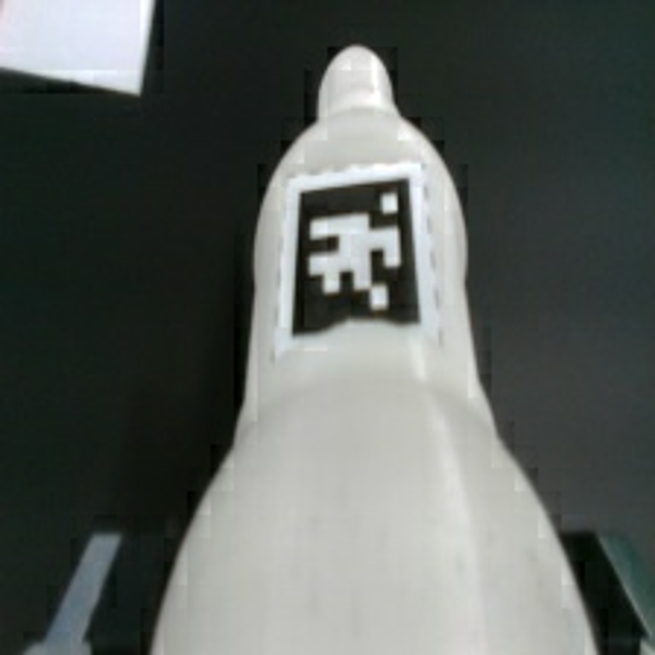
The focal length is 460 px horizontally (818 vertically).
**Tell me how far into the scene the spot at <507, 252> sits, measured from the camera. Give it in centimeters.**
15.8 cm

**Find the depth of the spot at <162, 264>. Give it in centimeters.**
13.8 cm

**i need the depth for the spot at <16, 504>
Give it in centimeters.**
11.2 cm

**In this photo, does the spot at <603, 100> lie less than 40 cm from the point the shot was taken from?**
yes

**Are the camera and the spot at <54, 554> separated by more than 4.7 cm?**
yes

